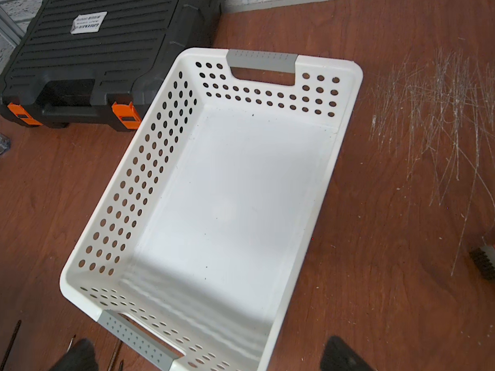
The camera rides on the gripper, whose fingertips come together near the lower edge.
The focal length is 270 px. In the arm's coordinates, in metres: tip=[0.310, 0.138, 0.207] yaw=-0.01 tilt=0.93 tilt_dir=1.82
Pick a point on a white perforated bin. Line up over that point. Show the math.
White perforated bin: pixel (186, 257)
Going straight down, the gripper lands at: (272, 334)
Offset right in the image ≈ -0.093 m
Offset up in the image ≈ 0.077 m
Image right, in the arm's axes = (cos(yaw), sin(yaw)) = (cos(-0.01), sin(-0.01)) = (1.000, -0.010)
Image up, in the arm's axes = (-sin(yaw), cos(yaw)) = (0.010, 1.000)
Move = offset right * image right + offset up * image up = -0.093 * (1.000, -0.010) + 0.077 * (0.010, 1.000) = (-0.092, 0.078) m
New position = tip + move = (0.310, 0.138) + (-0.092, 0.078) = (0.218, 0.216) m
Distance to move = sqrt((-0.092)^2 + 0.078^2) = 0.121 m
Lined up before moving (within 0.02 m)? 0.121 >= 0.02, so no
